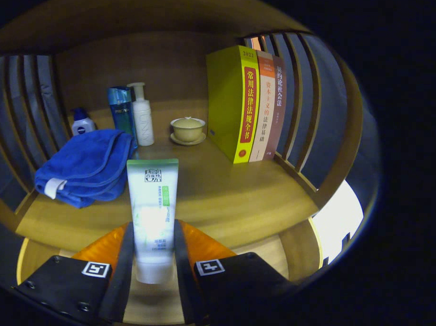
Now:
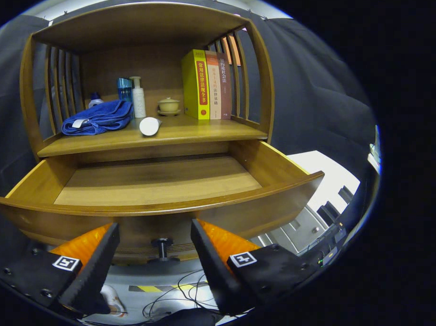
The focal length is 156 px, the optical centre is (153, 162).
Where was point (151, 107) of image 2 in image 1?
[162, 127]
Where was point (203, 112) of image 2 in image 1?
[242, 153]
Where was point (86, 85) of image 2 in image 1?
[65, 94]
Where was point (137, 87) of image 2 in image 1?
[140, 99]
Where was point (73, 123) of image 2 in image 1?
[45, 187]
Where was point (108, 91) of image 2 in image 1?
[98, 104]
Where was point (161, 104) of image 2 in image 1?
[177, 129]
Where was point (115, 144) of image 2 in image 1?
hidden
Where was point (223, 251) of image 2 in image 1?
on the gripper
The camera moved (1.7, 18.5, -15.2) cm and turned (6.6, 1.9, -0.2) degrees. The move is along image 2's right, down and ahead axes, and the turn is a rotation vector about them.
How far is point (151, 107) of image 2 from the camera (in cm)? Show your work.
Same point in image 1: (162, 127)
Lens distortion: too large to triangulate
Estimated depth ≈ 57.6 cm
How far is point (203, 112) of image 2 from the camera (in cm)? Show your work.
Same point in image 1: (242, 153)
Lens distortion: too large to triangulate
Estimated depth ≈ 43.0 cm
